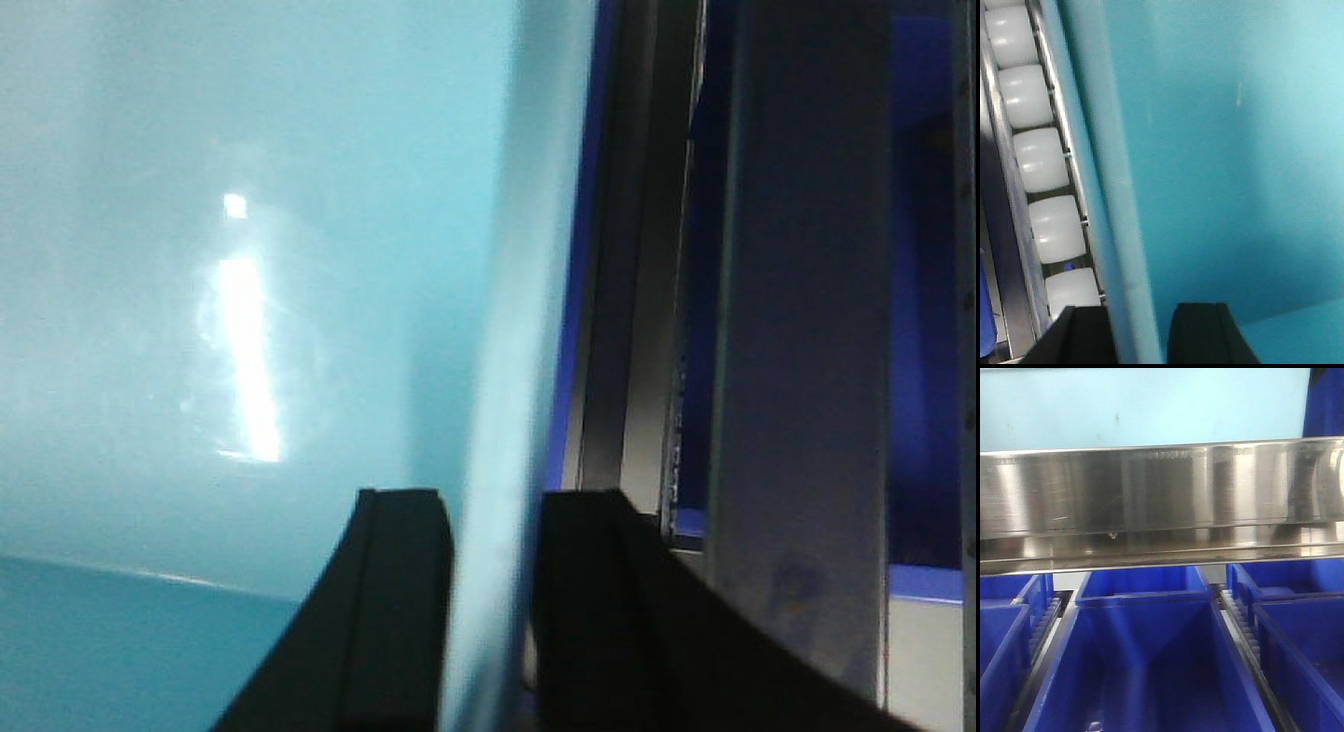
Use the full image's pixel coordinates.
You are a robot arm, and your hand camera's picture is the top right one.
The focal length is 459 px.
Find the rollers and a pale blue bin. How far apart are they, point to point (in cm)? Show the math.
Rollers: at (1042, 159), depth ≈ 24.5 cm
Pale blue bin: at (1270, 169), depth ≈ 20.9 cm
Offset in the image plane ≈ 11.1 cm
Depth offset = 24.5 − 20.9 = 3.6 cm
Straight-line distance = √(offset in the image plane² + depth offset²) = √(11.1² + 3.6²) = 11.7 cm
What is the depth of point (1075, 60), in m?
0.100
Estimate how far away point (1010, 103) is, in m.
0.249
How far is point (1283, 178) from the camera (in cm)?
20.8
